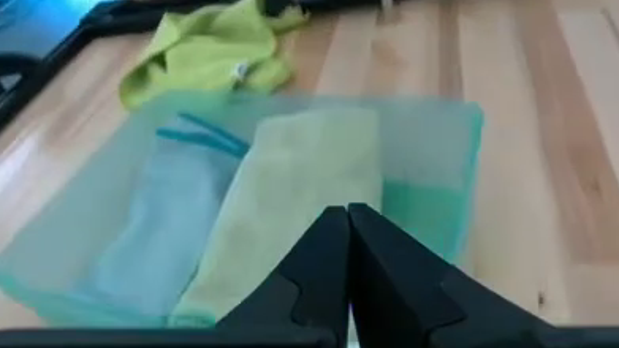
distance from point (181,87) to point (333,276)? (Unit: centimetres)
Approximately 47.2 centimetres.

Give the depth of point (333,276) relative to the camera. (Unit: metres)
Approximately 0.073 metres.

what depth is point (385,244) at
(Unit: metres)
Approximately 0.085 metres.

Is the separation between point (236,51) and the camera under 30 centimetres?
No.

